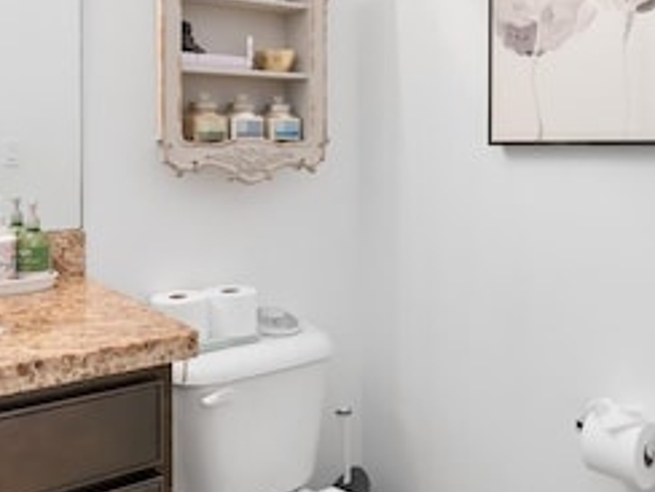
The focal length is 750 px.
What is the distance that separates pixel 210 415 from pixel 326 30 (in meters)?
0.97

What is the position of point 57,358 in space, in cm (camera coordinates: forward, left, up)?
(113, 40, -16)

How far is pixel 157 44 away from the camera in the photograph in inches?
67.6

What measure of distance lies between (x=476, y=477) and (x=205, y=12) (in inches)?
52.0

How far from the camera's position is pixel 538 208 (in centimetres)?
172

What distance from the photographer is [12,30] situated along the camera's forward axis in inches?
61.5

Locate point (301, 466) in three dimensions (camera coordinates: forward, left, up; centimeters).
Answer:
(186, 7, -50)

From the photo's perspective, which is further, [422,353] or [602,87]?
[422,353]

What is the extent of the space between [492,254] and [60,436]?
1.08 m

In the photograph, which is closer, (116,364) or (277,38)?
(116,364)

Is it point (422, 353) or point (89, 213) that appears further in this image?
point (422, 353)

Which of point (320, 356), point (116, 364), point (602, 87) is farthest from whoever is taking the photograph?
point (320, 356)

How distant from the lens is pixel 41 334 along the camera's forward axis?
1.24 meters

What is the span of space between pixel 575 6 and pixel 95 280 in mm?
1219

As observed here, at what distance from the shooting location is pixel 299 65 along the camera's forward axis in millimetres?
1906

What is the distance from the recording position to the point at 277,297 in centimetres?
205

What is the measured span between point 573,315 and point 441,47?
712mm

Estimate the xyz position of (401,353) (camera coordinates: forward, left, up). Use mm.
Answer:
(2142, -192, -276)

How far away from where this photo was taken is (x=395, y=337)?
215 cm

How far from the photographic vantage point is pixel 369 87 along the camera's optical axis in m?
2.10

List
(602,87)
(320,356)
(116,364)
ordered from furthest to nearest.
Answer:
1. (320,356)
2. (602,87)
3. (116,364)

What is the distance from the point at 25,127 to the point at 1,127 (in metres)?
0.05

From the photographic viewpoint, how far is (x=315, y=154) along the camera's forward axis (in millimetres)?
1907
